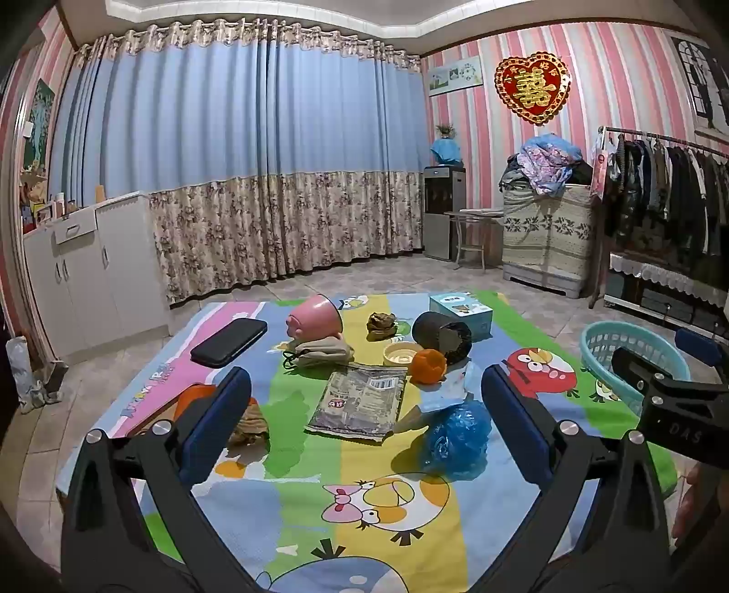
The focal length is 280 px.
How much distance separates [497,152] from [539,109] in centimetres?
68.3

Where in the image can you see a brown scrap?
(248, 422)

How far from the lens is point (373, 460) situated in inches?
9.27

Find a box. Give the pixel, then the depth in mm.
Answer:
(460, 310), 453 mm

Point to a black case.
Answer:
[228,342]

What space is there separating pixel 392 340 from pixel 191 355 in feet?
1.14

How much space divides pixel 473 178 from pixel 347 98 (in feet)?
5.16

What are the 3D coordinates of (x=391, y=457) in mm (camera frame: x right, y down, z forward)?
(26, 162, 238)

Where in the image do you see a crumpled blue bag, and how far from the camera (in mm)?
[455,433], 207 mm

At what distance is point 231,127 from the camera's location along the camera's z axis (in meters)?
1.88

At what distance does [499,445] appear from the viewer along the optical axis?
0.23 m

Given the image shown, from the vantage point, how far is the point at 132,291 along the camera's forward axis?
1.29 metres

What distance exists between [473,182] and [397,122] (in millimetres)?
1075

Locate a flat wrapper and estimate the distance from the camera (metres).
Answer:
(360,401), 0.310 metres

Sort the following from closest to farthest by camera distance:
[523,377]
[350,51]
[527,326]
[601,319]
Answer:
[523,377]
[527,326]
[601,319]
[350,51]

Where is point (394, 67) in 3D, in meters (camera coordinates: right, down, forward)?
(0.353, -2.591, 2.520)

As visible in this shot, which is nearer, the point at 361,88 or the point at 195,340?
the point at 195,340

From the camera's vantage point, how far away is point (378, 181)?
2.81m

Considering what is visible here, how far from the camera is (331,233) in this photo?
272.5 centimetres

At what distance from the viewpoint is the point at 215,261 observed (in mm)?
2137

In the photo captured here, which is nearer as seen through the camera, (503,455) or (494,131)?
(503,455)

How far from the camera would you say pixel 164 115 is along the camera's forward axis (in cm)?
149.9

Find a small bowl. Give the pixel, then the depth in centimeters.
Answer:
[401, 353], 41.4 centimeters
